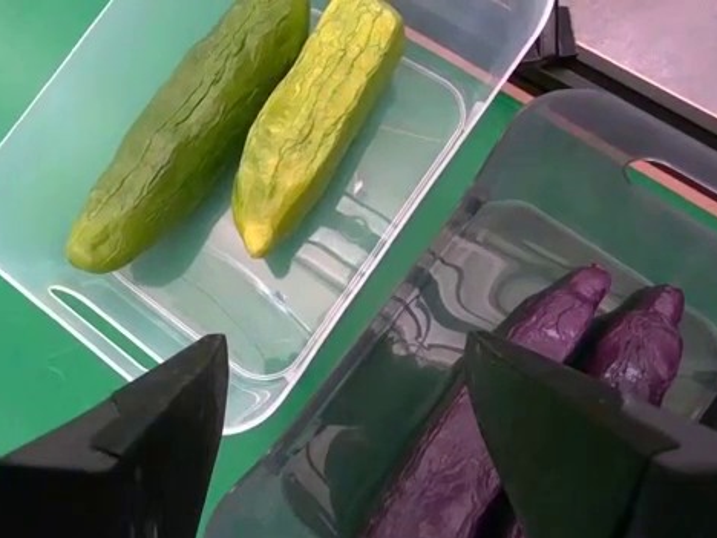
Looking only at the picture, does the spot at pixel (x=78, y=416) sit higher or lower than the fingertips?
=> lower
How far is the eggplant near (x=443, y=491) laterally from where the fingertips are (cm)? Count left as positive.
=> -4.3
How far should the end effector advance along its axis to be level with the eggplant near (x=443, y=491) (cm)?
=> 4.0
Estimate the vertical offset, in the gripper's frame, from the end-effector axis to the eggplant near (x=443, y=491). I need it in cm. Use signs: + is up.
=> -7.7
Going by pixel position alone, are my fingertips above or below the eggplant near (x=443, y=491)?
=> above
